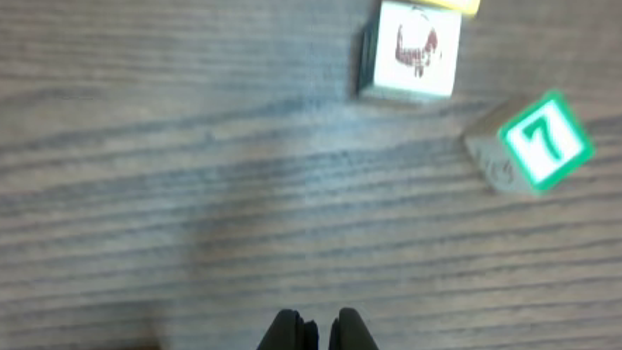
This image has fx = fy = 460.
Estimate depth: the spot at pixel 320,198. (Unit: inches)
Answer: Close to 7.6 inches.
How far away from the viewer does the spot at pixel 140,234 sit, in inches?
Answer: Maybe 7.3 inches.
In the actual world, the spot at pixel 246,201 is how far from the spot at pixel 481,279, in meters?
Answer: That's roughly 0.108 meters.
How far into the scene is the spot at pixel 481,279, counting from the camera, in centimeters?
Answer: Looks like 20.1 centimeters.
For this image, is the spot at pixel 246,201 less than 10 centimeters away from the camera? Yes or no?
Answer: No.
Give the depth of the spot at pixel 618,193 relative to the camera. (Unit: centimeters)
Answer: 20.7 centimeters.
